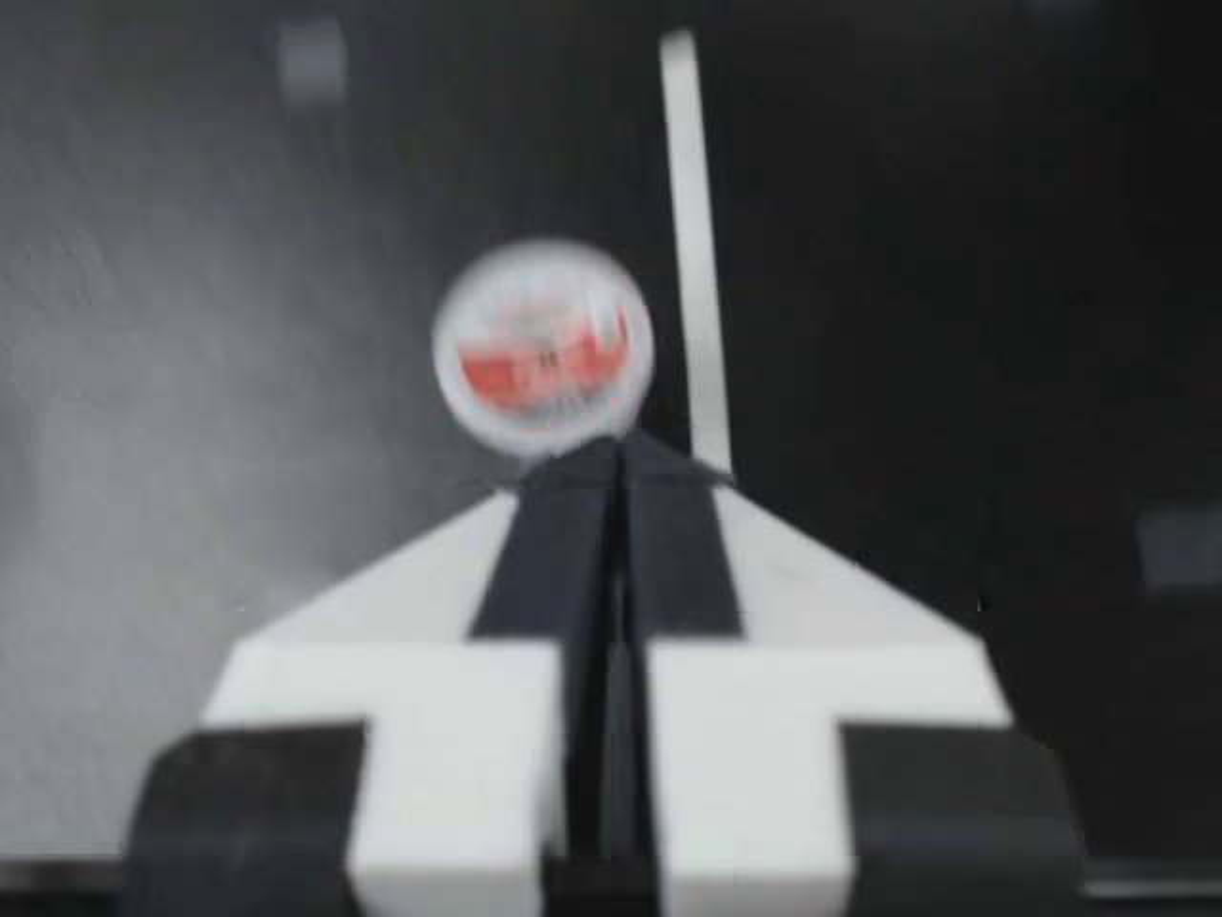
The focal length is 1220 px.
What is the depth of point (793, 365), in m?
0.31
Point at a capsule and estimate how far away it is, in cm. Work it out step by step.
Pixel: (545, 348)
Opposite edges: (437, 381), (648, 312)
Apparent size = sqrt((648 - 437)^2 + (381 - 312)^2) = 222 px
Real size: about 5.4 cm
Distance from the camera = focal length * real size / apparent size = 1220 * 5.4 / 222 = 29.7 cm
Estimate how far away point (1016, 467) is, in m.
0.30
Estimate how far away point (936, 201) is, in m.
0.33
